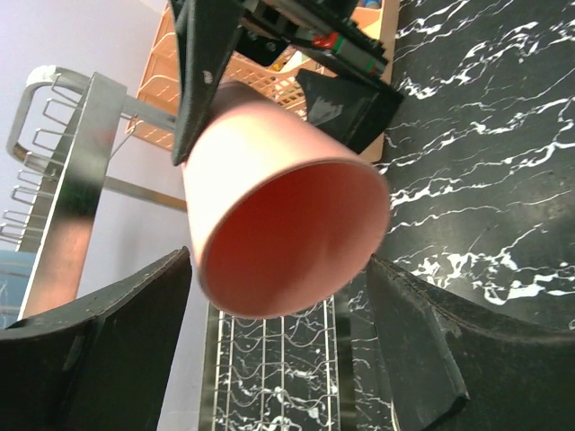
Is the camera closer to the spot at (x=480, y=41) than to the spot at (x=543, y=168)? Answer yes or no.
No.
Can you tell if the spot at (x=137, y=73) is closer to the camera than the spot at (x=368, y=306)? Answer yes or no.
No.
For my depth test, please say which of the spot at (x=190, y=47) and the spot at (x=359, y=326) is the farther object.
spot at (x=359, y=326)
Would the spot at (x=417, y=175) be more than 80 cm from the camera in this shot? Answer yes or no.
No.
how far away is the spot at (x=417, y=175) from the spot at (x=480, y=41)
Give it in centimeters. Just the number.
18.9
